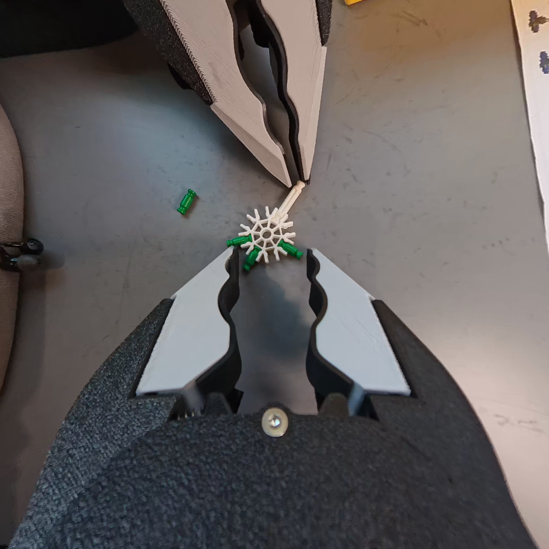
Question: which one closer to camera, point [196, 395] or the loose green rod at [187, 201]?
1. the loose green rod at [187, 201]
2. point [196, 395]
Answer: 2. point [196, 395]

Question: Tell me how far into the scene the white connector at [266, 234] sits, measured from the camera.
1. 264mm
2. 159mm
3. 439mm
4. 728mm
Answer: 2. 159mm

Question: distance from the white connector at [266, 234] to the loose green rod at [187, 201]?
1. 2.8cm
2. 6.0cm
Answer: 2. 6.0cm

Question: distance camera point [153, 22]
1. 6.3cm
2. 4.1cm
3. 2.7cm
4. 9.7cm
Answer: 4. 9.7cm

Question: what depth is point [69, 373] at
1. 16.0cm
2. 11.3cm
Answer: 1. 16.0cm

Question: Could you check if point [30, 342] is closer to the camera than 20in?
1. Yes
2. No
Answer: 1. Yes

